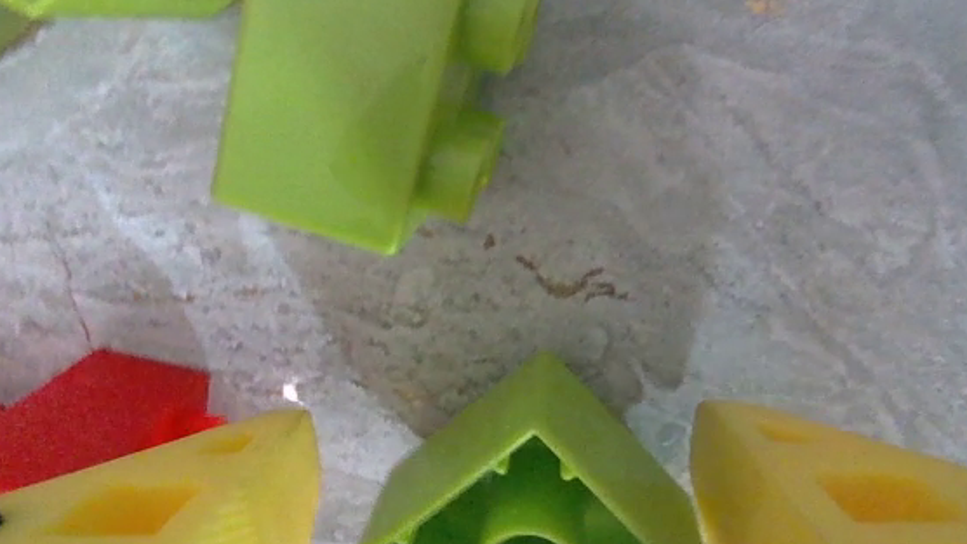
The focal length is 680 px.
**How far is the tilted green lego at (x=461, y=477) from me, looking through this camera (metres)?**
0.081 metres

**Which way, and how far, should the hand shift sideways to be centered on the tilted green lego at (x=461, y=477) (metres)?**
0.005 metres to the left

